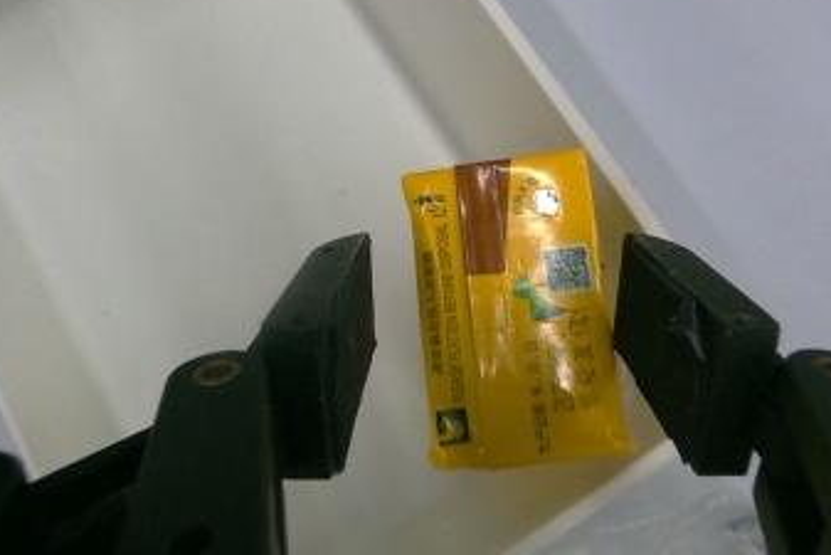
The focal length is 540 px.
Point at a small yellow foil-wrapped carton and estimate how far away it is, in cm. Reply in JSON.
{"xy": [516, 321], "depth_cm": 11.5}
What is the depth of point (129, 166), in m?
0.227
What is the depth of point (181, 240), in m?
0.221
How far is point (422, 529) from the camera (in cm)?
19.8
